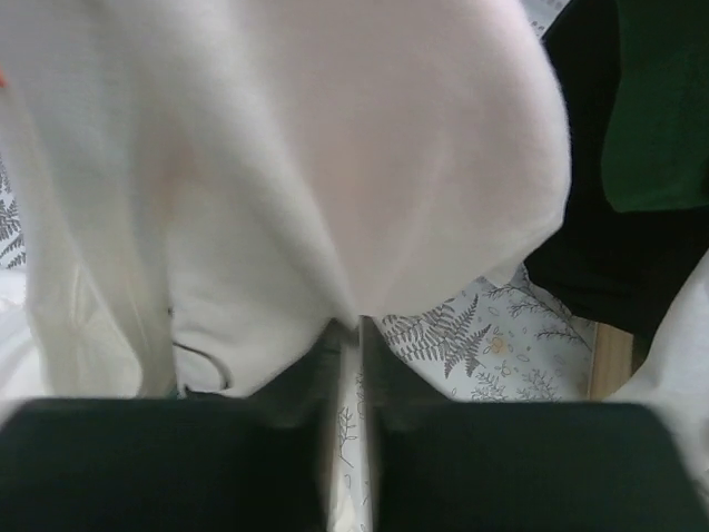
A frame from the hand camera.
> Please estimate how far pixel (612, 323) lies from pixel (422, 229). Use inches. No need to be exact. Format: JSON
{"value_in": 8}
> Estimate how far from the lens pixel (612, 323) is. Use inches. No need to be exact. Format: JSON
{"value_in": 11}
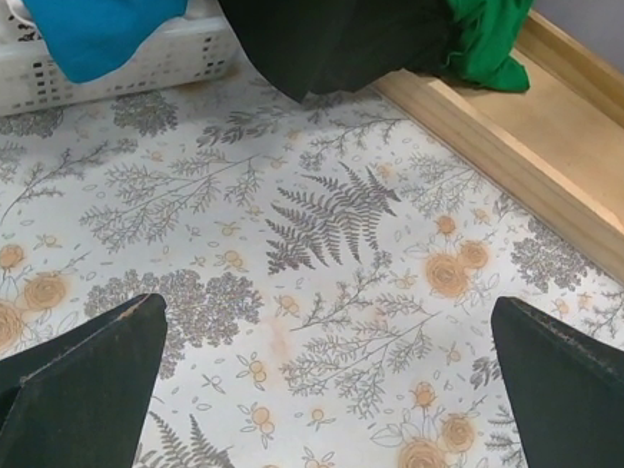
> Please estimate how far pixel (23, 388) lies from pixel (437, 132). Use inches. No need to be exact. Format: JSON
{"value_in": 22}
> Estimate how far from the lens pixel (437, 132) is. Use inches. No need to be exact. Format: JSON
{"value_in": 23}
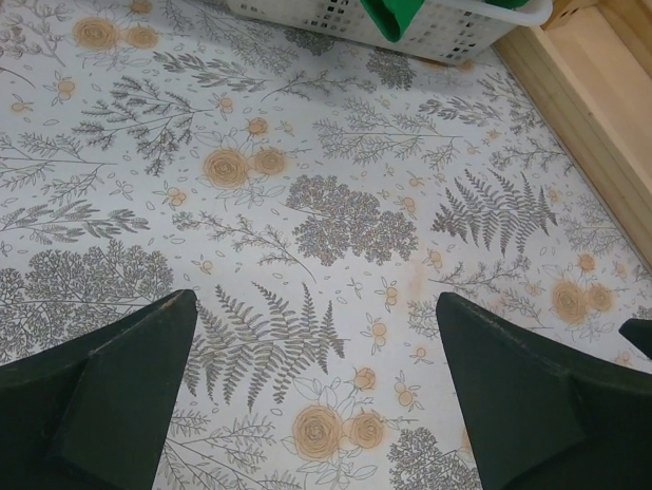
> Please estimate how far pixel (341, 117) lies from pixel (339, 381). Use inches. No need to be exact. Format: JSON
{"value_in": 10}
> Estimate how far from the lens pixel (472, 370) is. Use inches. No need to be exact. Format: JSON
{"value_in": 5}
